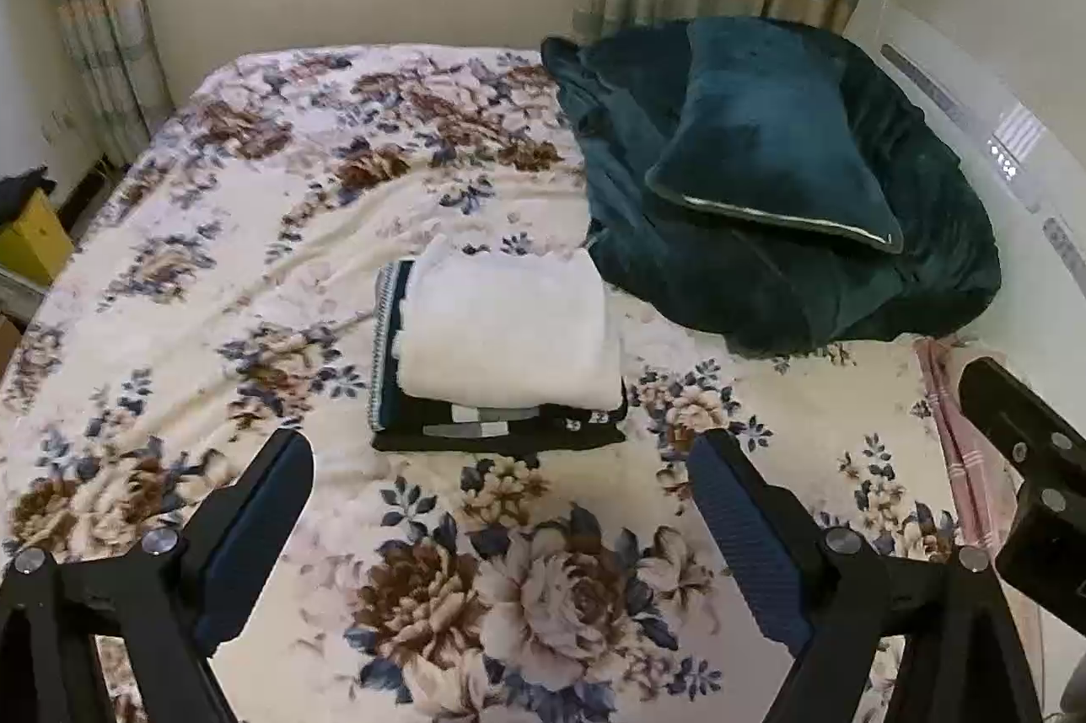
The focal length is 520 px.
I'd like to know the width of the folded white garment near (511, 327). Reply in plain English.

The width across the folded white garment near (511, 327) works out to 25.0 cm.

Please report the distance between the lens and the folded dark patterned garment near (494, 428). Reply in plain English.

From the lens, the folded dark patterned garment near (494, 428) is about 56.3 cm away.

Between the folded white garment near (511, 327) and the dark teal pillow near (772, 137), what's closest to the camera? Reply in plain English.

Of the folded white garment near (511, 327) and the dark teal pillow near (772, 137), the one in front from the camera's view is the folded white garment.

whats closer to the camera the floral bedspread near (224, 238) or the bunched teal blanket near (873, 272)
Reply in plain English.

For the floral bedspread near (224, 238) versus the bunched teal blanket near (873, 272), closer to the camera is the bunched teal blanket.

